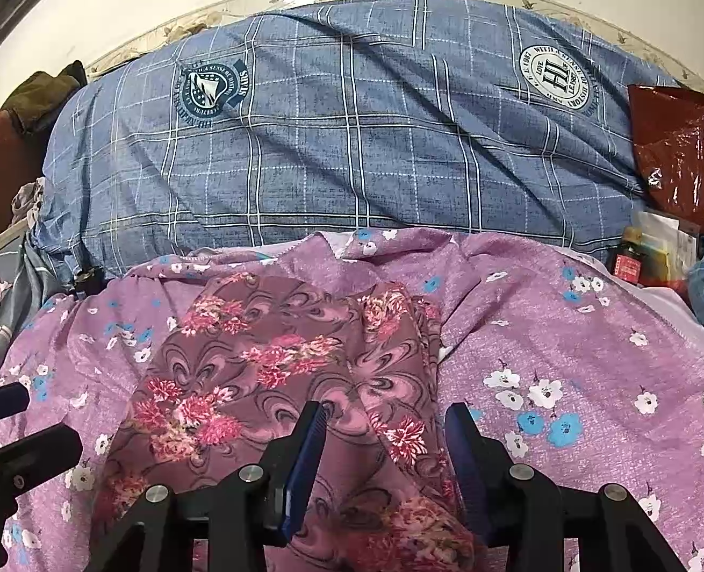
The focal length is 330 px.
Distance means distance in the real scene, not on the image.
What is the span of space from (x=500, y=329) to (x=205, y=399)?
23.6 cm

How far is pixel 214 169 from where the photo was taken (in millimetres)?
452

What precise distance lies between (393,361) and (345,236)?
0.800 feet

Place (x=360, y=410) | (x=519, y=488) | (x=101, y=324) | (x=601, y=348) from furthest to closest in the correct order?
(x=101, y=324) → (x=601, y=348) → (x=360, y=410) → (x=519, y=488)

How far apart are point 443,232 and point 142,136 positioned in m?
0.525

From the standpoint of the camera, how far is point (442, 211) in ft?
1.381

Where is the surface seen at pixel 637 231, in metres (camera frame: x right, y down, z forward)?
(0.433, -0.100, 0.363)

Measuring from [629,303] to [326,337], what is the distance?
0.337 m

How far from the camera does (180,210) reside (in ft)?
1.520

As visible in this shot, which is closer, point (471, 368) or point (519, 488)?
point (519, 488)

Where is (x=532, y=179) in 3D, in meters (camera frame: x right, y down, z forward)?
(0.246, -0.156, 0.393)

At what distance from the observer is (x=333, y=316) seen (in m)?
0.254

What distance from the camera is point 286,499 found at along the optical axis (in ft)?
0.222

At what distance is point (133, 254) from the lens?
1.590ft

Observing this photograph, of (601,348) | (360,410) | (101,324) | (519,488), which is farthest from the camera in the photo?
(101,324)

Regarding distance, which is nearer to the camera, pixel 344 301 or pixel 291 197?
pixel 344 301

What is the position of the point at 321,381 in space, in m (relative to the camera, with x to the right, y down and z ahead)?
(-0.018, 0.056, 0.189)

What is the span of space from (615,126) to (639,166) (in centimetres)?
7.9

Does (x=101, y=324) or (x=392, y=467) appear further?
(x=101, y=324)

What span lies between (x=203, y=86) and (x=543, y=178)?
1.749 ft

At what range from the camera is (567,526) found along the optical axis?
51mm

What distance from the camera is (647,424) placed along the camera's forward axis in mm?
156

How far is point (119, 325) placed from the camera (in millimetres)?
324
